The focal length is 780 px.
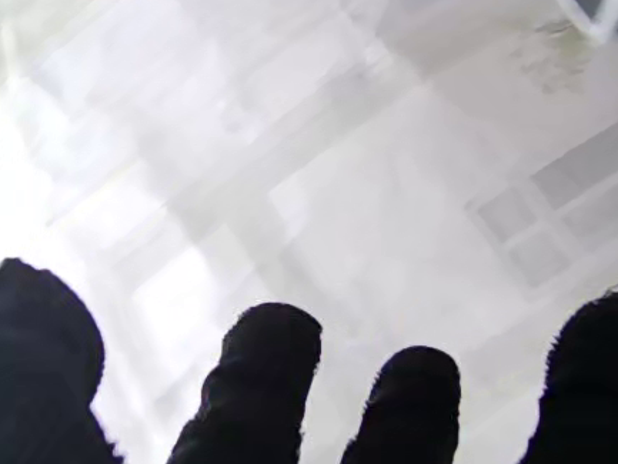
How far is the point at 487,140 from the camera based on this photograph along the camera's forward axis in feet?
2.12

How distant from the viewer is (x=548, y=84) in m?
0.65

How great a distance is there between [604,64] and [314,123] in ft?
0.82

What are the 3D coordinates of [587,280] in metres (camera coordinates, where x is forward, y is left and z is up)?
(0.602, -0.215, -0.037)

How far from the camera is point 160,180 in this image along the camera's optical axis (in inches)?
29.40

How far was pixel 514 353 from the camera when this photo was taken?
61.2cm

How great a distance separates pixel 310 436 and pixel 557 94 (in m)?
0.35

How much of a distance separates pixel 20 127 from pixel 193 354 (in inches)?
12.70

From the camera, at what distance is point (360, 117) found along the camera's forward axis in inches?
26.83

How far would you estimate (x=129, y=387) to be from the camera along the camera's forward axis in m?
0.73

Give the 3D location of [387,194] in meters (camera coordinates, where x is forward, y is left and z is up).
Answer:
(0.663, -0.067, 0.032)

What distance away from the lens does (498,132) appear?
64.6 cm

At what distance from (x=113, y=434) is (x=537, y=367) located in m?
0.39

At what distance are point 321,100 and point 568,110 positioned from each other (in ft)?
0.69

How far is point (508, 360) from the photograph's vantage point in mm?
613

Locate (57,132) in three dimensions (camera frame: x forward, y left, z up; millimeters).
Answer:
(807, 259, 103)

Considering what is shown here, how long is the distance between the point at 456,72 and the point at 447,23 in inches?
1.92

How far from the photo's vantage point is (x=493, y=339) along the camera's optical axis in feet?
2.03
